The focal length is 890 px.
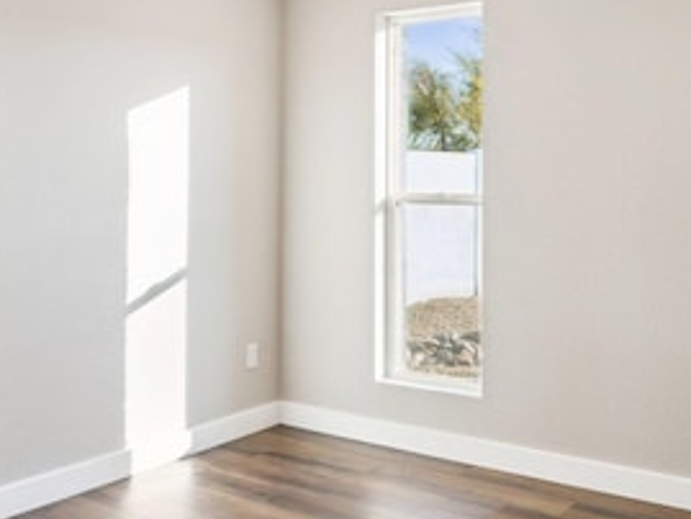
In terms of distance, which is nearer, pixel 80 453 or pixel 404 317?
pixel 80 453

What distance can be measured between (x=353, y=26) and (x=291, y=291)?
1566mm

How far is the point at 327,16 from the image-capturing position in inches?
195

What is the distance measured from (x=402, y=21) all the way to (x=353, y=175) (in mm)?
898

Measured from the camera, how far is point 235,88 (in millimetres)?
4855

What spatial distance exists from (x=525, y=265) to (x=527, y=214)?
0.25 meters

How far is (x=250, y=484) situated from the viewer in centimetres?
428

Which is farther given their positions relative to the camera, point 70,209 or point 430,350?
point 430,350

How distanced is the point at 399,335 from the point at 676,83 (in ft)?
6.57

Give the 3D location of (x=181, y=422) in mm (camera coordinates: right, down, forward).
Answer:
(-850, 826, 4673)

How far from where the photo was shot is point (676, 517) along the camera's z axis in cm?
398

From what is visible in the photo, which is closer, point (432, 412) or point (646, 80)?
point (646, 80)

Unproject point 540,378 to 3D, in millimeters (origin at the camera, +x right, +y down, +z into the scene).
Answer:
(935, 560, 4406)

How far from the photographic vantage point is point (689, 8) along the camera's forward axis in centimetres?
387

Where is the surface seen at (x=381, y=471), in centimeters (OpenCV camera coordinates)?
(17, 102, 449)

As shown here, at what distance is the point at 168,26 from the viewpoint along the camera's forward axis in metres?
4.41

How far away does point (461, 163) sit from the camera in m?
4.73

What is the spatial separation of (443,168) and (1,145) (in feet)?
7.47

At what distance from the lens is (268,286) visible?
5.19m

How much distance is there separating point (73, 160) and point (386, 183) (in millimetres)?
1758

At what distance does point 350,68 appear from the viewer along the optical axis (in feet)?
16.0
